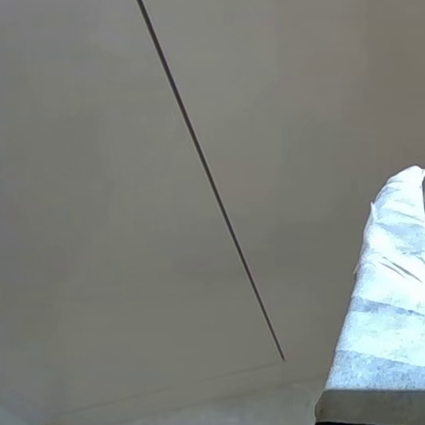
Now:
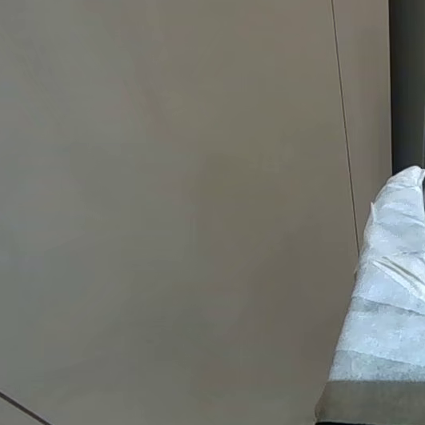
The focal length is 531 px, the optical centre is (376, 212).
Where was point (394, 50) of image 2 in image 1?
out of view
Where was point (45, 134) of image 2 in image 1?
[345, 9]
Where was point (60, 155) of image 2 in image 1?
[347, 30]
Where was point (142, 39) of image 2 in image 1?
out of view
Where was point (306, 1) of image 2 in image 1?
out of view
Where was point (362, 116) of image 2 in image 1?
out of view
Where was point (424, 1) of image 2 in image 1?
out of view
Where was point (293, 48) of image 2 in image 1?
out of view
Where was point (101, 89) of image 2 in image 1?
out of view
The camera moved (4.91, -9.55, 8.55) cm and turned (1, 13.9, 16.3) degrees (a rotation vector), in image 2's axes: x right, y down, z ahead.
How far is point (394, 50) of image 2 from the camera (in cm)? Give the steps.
In image 1: out of view, so can't triangulate
Depth ≈ 61.1 cm
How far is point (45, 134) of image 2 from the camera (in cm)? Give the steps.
In image 1: (345, 9)
Lens distortion: small
With the camera's turn undone = (345, 9) rotated by (-1, -13.9, -16.3) degrees = (155, 45)
Shift in x = 155 - 45 = 110 px
Pixels from centre = 155 - 376 = -221 px
Depth = (focal length × move right - pixels from centre × move ahead) / shift = (531 × 4.91 - (-221) × 8.55) / 110 = (2607.21 - (-1889.55)) / 110 = 4496.76 / 110 = 40.9 cm
